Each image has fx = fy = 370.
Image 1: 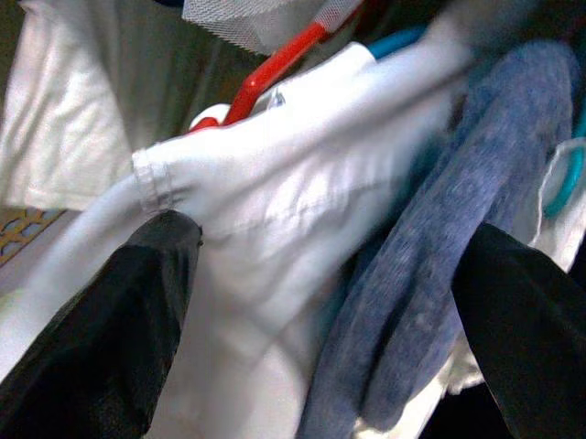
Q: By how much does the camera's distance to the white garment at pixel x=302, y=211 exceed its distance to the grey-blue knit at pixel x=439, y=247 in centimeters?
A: Relative to the camera, the white garment at pixel x=302, y=211 is deeper than the grey-blue knit at pixel x=439, y=247 by 2.7 cm.
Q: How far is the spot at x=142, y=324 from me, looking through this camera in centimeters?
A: The range from the camera to the spot at x=142, y=324 is 6.5 cm.
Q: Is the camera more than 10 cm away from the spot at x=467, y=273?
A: no
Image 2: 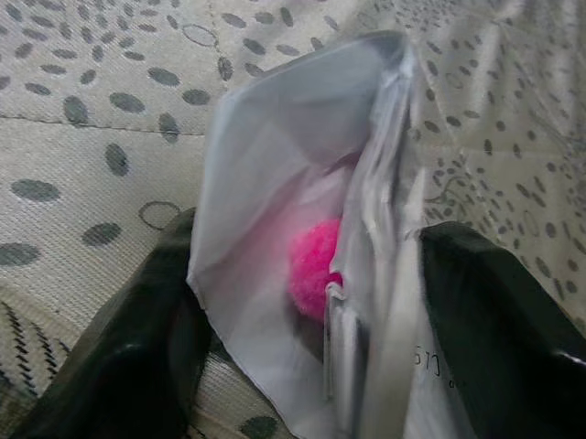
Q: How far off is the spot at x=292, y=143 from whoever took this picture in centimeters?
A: Along the camera's viewing axis, the spot at x=292, y=143 is 11.3 cm out.
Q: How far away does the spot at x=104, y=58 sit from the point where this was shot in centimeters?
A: Seen from the camera, the spot at x=104, y=58 lies at a depth of 10.2 cm.
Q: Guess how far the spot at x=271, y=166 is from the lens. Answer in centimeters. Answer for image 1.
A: By my estimate, the spot at x=271, y=166 is 10.3 cm from the camera.
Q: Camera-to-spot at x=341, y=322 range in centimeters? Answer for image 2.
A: From the lens, the spot at x=341, y=322 is about 8.4 cm away.
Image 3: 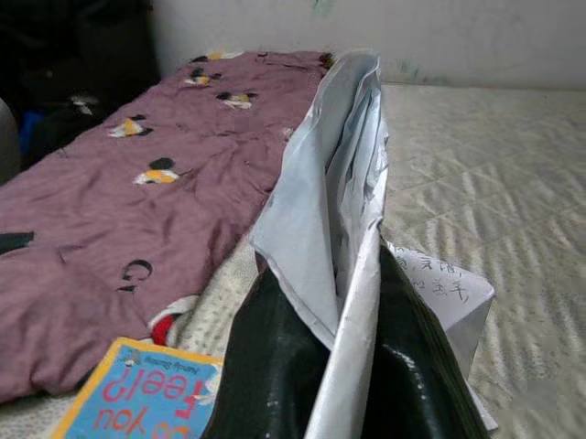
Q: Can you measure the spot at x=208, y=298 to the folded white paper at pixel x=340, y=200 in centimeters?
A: The spot at x=208, y=298 and the folded white paper at pixel x=340, y=200 are 48.3 cm apart.
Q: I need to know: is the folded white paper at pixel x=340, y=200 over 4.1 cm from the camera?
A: yes
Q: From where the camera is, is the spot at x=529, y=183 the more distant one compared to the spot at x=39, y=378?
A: yes
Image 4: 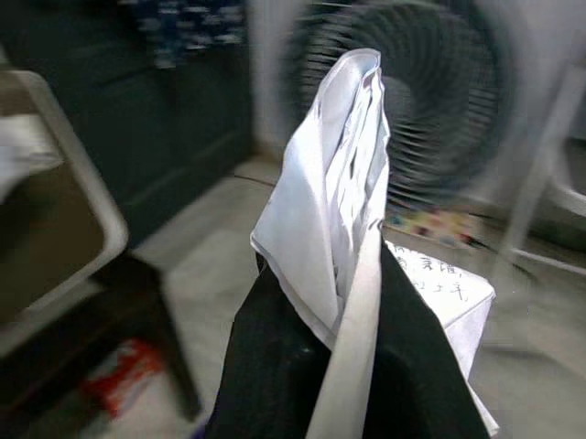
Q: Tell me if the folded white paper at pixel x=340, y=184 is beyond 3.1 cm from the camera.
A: yes
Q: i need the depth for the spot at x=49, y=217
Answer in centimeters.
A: By my estimate, the spot at x=49, y=217 is 34.8 cm from the camera.
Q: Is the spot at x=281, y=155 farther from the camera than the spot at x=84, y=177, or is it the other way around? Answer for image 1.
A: Of the spot at x=281, y=155 and the spot at x=84, y=177, the camera is farther from the spot at x=84, y=177.
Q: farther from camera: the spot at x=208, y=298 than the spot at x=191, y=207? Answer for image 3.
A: no
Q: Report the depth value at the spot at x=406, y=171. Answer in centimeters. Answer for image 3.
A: The estimated depth of the spot at x=406, y=171 from the camera is 79.7 cm.
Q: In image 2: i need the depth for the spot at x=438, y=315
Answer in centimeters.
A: The range from the camera to the spot at x=438, y=315 is 8.3 cm.
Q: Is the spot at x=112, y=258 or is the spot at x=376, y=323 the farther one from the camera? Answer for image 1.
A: Ranking the spot at x=112, y=258 and the spot at x=376, y=323 by depth, the farther comes out as the spot at x=376, y=323.
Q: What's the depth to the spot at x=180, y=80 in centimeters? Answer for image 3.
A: The spot at x=180, y=80 has a depth from the camera of 129.4 cm.
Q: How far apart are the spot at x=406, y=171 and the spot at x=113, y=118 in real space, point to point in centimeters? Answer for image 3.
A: Straight-line distance, the spot at x=406, y=171 to the spot at x=113, y=118: 85.0 cm.
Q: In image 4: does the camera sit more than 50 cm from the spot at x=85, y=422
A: yes
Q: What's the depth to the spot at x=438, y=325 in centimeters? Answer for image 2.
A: By my estimate, the spot at x=438, y=325 is 8.3 cm from the camera.
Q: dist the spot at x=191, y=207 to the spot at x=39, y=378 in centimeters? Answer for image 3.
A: As the crow flies, the spot at x=191, y=207 to the spot at x=39, y=378 is 34.3 cm.
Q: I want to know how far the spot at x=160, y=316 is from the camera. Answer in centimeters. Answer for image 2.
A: The camera is separated from the spot at x=160, y=316 by 6.7 cm.
